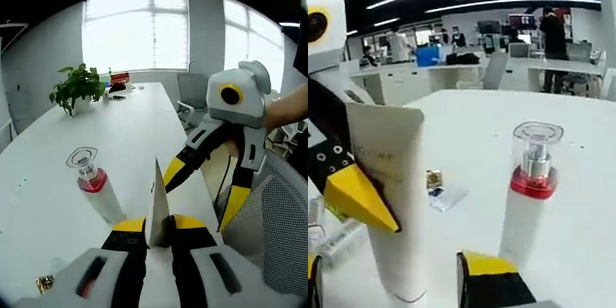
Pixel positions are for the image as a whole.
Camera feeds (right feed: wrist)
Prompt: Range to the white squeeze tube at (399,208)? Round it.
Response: Approximately 13 cm.

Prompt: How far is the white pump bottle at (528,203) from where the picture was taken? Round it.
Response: Maybe 19 cm.

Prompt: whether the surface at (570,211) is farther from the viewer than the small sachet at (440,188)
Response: No.

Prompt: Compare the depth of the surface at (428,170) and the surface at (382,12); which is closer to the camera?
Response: Pretty sure it's the surface at (428,170).

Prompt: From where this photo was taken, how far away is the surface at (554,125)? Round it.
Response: It's 68 cm away.

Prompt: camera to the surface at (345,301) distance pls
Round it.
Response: Around 20 cm.

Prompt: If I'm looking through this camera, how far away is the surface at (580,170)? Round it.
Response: Somewhere near 44 cm.

